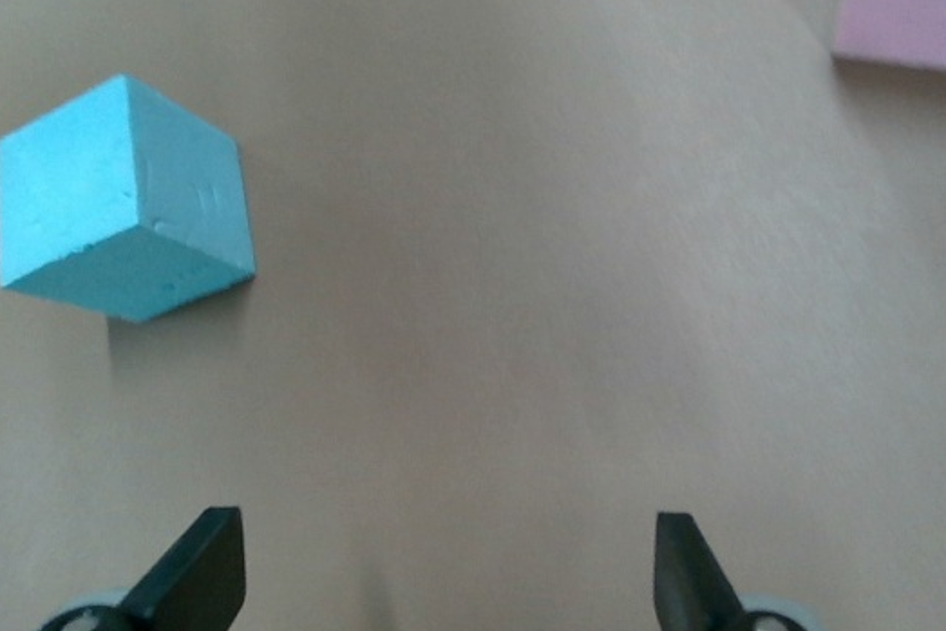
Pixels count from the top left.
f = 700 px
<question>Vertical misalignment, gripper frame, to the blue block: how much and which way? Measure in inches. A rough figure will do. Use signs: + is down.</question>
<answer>-3</answer>
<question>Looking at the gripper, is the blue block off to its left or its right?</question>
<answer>left</answer>
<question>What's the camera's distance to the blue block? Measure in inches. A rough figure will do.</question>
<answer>9</answer>
